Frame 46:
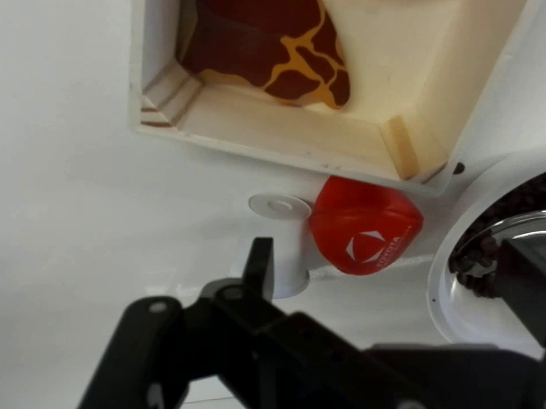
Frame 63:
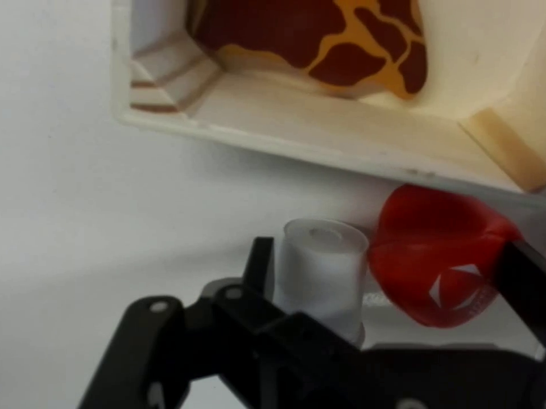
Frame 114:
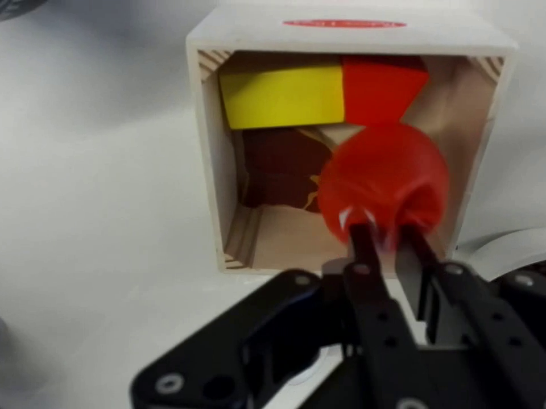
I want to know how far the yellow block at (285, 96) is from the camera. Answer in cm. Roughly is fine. It's 20 cm away.
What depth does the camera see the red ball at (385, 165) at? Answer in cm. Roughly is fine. Estimated at 17 cm.
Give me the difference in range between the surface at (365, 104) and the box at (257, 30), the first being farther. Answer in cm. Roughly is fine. by 4 cm
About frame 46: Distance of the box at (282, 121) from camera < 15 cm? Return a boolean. False
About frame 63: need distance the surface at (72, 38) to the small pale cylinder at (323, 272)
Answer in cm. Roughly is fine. roughly 12 cm
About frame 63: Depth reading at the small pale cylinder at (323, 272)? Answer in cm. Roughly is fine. Approximately 15 cm.
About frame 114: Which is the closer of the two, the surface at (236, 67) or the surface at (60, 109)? Looks like the surface at (236, 67).
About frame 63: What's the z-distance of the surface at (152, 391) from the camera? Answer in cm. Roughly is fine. Somewhere near 8 cm.
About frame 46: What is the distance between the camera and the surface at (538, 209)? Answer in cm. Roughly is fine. Depth: 23 cm.
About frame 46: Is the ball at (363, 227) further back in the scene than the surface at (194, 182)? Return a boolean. False
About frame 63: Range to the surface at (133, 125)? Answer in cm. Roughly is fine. Somewhere near 11 cm.
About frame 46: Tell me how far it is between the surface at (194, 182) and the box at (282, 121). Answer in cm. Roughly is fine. approx 8 cm
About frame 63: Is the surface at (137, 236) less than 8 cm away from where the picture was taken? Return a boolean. False
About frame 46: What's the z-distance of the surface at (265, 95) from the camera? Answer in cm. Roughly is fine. Approximately 21 cm.
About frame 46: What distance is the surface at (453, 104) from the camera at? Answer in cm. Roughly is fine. It's about 18 cm away.
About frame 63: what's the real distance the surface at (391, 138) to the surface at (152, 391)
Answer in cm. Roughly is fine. Best guess: 9 cm.
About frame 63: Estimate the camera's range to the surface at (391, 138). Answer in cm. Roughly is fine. Roughly 13 cm from the viewpoint.
